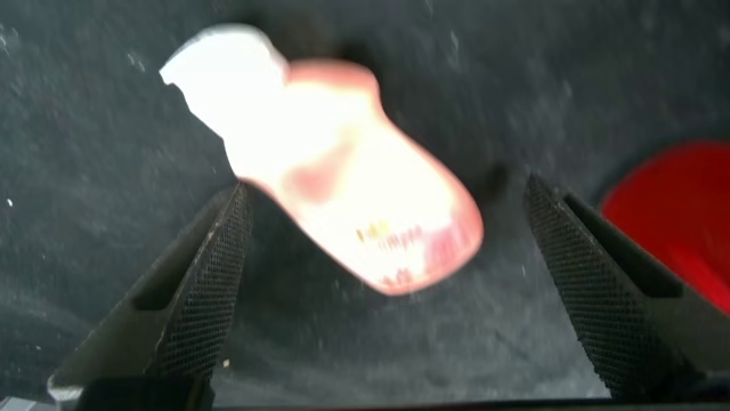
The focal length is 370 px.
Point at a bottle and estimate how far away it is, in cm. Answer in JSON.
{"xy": [371, 195], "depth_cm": 11.3}
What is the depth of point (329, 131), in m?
0.10
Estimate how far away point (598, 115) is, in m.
0.14
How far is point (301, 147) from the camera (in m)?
0.10
